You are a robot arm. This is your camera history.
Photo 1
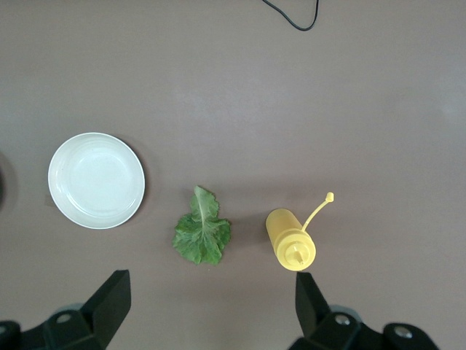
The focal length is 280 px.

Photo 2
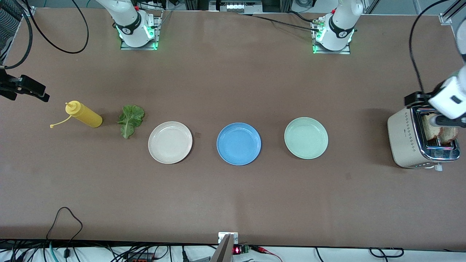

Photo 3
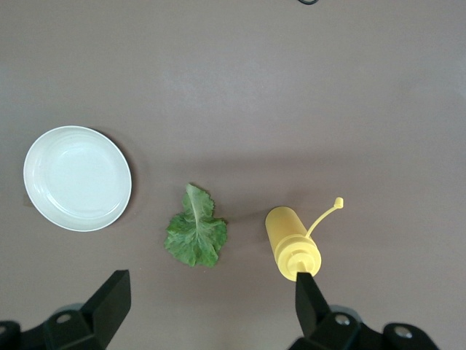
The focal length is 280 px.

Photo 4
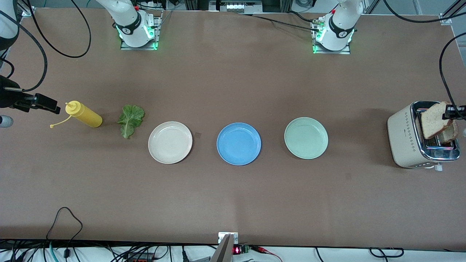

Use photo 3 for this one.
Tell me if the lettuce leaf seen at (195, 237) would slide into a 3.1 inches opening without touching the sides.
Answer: no
